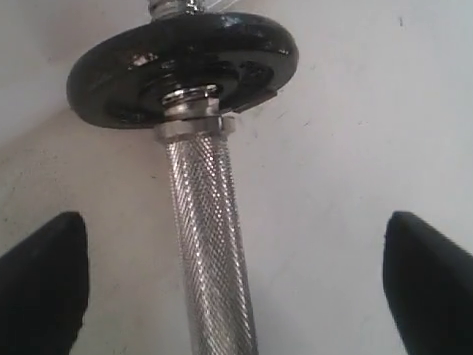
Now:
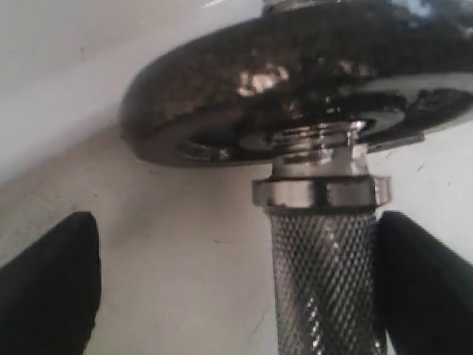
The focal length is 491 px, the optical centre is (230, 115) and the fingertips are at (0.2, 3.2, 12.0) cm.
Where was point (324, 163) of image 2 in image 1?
[193, 111]
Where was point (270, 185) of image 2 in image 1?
[159, 125]
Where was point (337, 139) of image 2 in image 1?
[198, 96]
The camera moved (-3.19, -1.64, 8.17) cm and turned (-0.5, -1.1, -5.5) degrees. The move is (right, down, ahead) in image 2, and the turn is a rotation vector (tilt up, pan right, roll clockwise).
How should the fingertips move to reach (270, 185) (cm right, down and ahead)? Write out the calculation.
In image 1: (159, 125)
Lens distortion: small
With the camera's turn undone = (159, 125) rotated by (0.5, 1.1, 5.5) degrees = (168, 114)
Parallax in x = 168 - 270 = -102 px
Pixels from centre = 168 - 230 = -62 px
Depth = (focal length * move right - pixels from centre * move ahead) / parallax = (491 * (-3.19) - (-62) * 8.17) / (-102) = (-1566.29 - (-506.54)) / (-102) = -1059.75 / (-102) = 10.4 cm
Right of the camera = (x - centre x) * depth / focal length = (270 - 230) * 10.4 / 491 = 0.8 cm
Down from the camera = (y - centre y) * depth / focal length = (185 - 115) * 10.4 / 491 = 1.5 cm
Offset = (right, down, depth) - fingertips = (0.8, 1.5, 10.4) - (0.2, 3.2, 12.0) = (0.6, -1.7, -1.6) cm
Between the fingers? no
